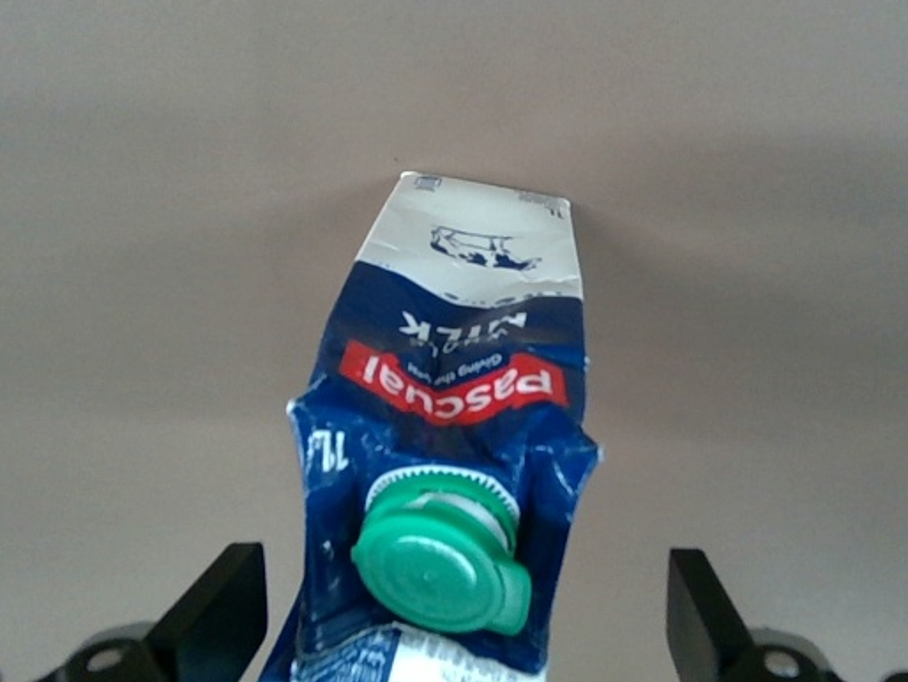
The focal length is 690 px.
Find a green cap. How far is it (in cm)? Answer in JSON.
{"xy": [433, 552], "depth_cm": 12.5}
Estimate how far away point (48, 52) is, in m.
0.272
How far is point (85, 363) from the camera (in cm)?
33.3
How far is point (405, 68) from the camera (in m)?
0.275
